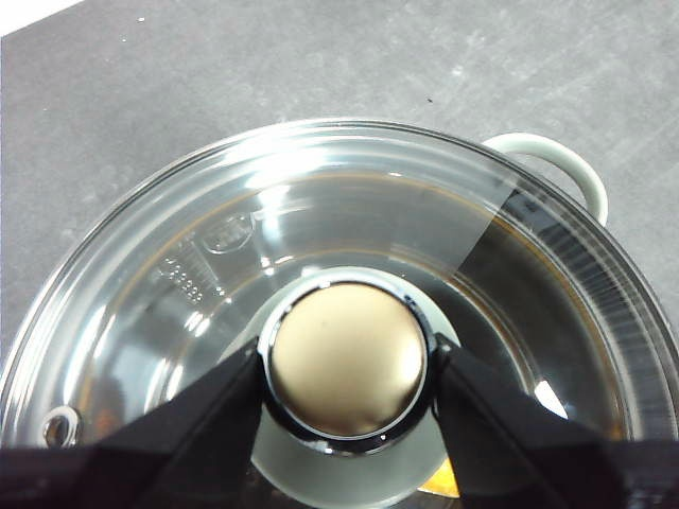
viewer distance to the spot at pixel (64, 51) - 427 millimetres
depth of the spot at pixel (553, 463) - 66 millimetres
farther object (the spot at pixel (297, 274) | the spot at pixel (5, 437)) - the spot at pixel (297, 274)
